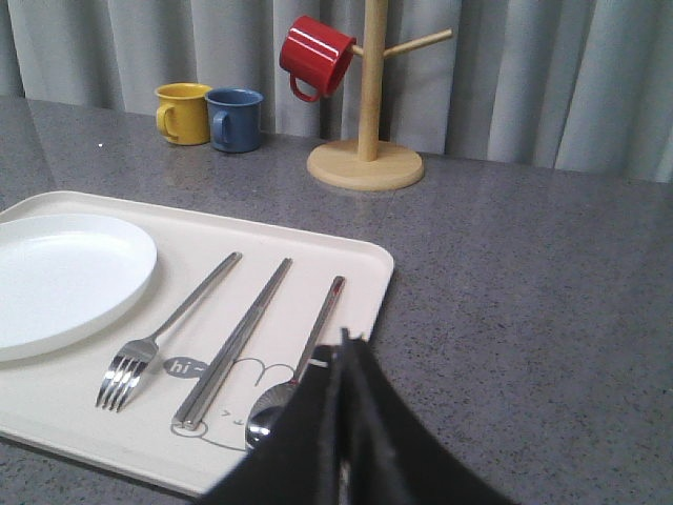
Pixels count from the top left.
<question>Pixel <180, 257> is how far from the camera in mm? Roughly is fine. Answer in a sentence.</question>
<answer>In this image, the depth of pixel <180, 257> is roughly 461 mm.</answer>
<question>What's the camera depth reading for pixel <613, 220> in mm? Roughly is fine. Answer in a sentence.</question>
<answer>Seen from the camera, pixel <613, 220> lies at a depth of 562 mm.</answer>
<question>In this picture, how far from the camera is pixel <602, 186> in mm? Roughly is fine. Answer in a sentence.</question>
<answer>The range from the camera to pixel <602, 186> is 641 mm.</answer>
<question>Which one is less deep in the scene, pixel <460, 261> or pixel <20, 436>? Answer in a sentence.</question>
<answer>For pixel <460, 261> versus pixel <20, 436>, closer to the camera is pixel <20, 436>.</answer>
